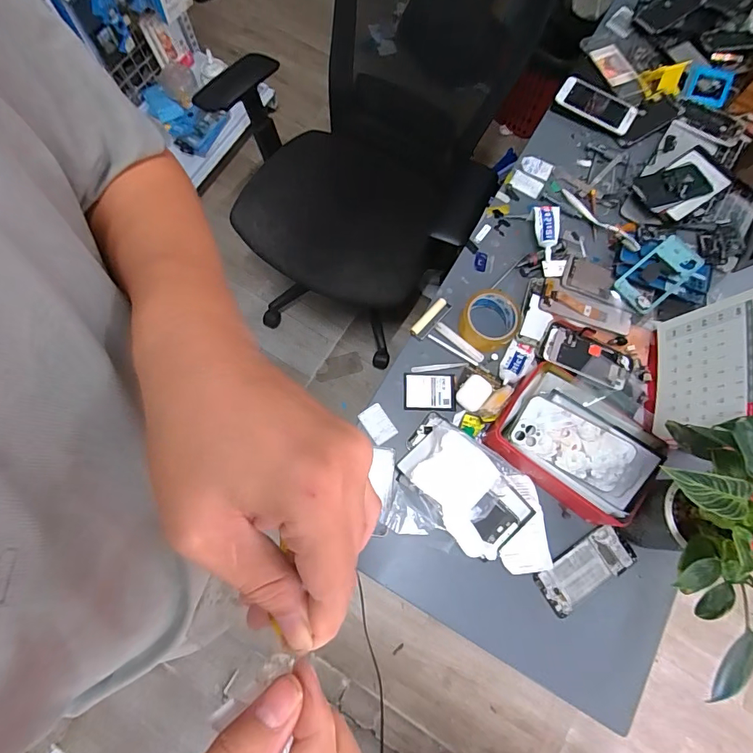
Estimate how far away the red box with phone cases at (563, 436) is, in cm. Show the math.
Opposite edges: (510, 398), (644, 497)
Actual size ≈ 25.2 cm
Size in pixels = √((644 − 510)² + (497 − 398)²) = 167 px
Focal length ≈ 440 px
Distance from the camera = focal length × actual size ÷ size in pixels = 440 × 25.2 ÷ 167 = 66.4 cm
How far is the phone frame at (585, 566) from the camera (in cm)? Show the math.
Opposite edges: (546, 601), (624, 541)
Actual size ≈ 15.0 cm
Size in pixels = √((624 − 546)² + (601 − 541)²) = 98 px
Distance from the camera = focal length × actual size ÷ size in pixels = 440 × 15.0 ÷ 98 = 67.3 cm
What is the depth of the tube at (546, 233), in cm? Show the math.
Opposite edges: (547, 205), (547, 261)
Actual size ≈ 10.0 cm
Size in pixels = 261 − 205 = 56 px
Distance from the camera = focal length × actual size ÷ size in pixels = 440 × 10.0 ÷ 56 = 78.6 cm
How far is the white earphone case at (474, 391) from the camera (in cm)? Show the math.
Opposite edges: (486, 379), (461, 408)
Actual size ≈ 6.2 cm
Size in pixels = √((486 − 461)² + (408 − 379)²) = 38 px
Distance from the camera = focal length × actual size ÷ size in pixels = 440 × 6.2 ÷ 38 = 71.8 cm
